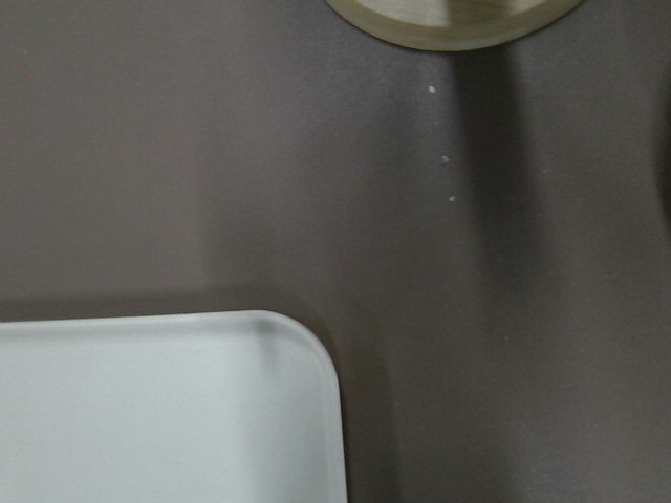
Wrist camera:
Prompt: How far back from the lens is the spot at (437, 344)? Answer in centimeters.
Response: 20.7 cm

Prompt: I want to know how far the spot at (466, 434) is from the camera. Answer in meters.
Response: 0.205 m

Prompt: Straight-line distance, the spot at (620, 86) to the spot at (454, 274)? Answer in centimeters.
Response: 10.0 cm

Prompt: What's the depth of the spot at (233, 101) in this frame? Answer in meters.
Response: 0.227 m

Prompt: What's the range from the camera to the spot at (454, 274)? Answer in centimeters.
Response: 20.6 cm

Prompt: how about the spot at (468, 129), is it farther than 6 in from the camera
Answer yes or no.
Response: Yes

